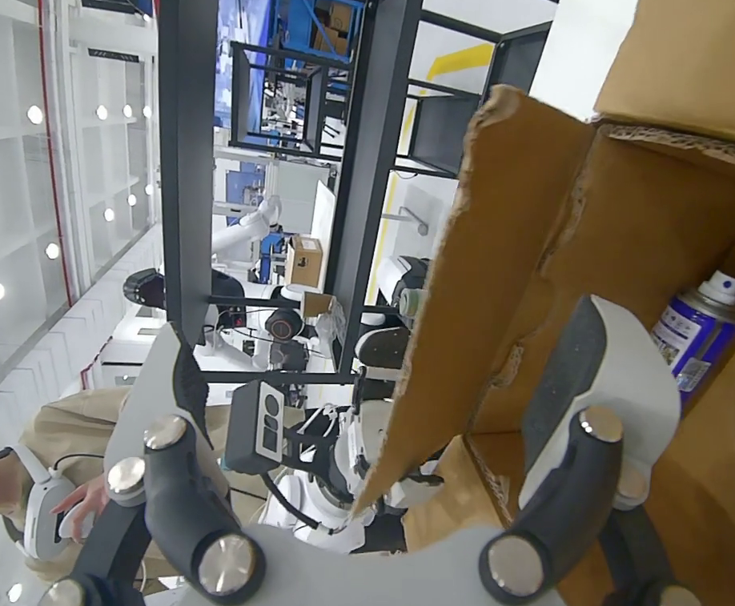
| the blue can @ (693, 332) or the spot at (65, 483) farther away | the spot at (65, 483) |
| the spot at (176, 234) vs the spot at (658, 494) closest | the spot at (658, 494) |
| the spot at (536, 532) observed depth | 2.5 inches |
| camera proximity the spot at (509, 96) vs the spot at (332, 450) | the spot at (509, 96) |
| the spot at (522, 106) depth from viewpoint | 6.6 inches |
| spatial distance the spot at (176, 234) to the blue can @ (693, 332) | 27.3 inches |
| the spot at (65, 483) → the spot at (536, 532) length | 39.2 inches |
